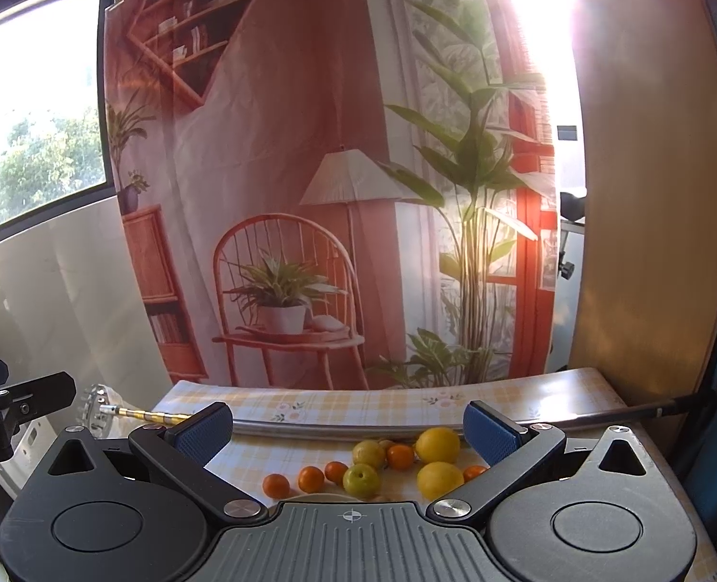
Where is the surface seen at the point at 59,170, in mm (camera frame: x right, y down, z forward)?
(-1345, -592, 1123)

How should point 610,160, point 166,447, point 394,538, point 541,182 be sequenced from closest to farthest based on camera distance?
point 394,538 → point 166,447 → point 610,160 → point 541,182

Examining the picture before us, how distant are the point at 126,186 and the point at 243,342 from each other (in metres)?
0.625

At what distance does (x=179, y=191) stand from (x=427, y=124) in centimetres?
67.1

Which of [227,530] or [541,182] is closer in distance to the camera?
[227,530]

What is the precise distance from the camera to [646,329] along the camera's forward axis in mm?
505

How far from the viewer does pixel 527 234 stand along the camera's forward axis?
2.468 feet

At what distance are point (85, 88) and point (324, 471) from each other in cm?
175.2

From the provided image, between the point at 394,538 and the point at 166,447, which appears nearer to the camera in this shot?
the point at 394,538

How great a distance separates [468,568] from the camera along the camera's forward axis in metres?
0.039

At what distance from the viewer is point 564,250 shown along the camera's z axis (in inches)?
37.58

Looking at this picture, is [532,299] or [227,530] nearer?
[227,530]

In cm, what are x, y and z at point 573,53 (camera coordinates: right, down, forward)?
(40.2, -45.7, 46.6)

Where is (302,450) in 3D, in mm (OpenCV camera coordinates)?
(-86, 247, 511)

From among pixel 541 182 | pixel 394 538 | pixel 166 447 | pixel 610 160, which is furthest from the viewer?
pixel 541 182

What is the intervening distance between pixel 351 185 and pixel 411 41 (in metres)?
0.377

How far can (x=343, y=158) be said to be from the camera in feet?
2.544

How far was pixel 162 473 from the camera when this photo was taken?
6.3 cm

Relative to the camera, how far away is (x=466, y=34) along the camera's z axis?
618 mm

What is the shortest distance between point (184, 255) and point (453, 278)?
0.742 meters

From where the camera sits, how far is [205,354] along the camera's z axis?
1053 millimetres

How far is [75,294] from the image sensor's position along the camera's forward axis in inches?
41.93

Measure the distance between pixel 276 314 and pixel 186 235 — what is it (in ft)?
1.136
